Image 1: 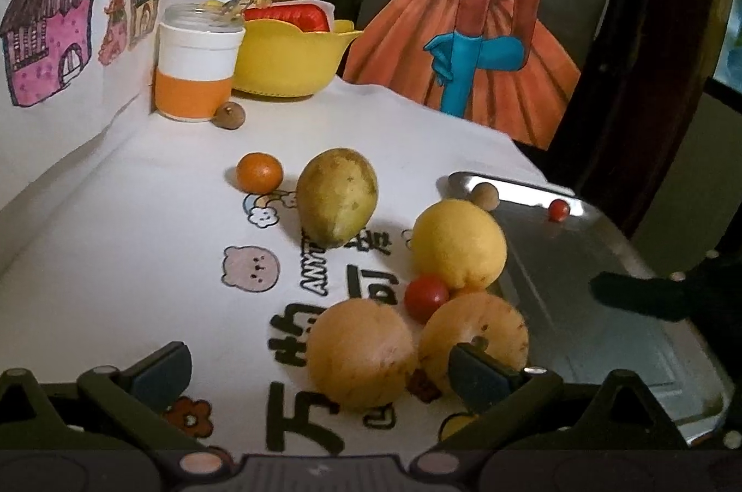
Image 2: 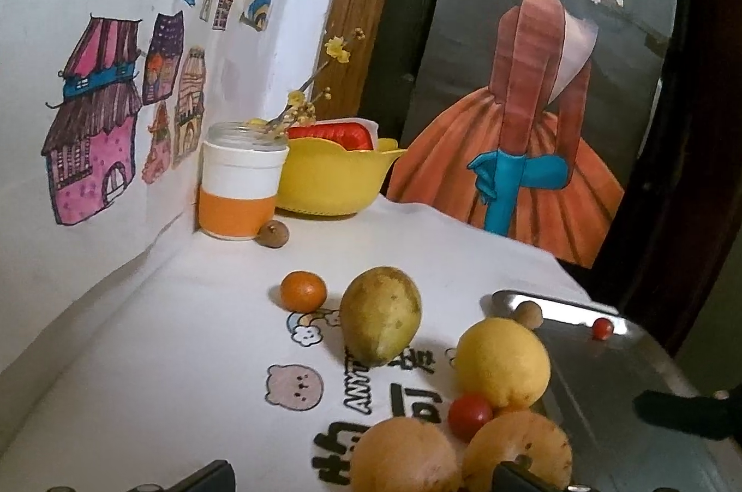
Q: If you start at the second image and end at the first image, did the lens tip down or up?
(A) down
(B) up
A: (A)
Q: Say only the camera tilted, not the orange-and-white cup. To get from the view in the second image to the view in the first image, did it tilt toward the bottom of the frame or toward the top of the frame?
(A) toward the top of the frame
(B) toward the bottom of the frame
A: (B)
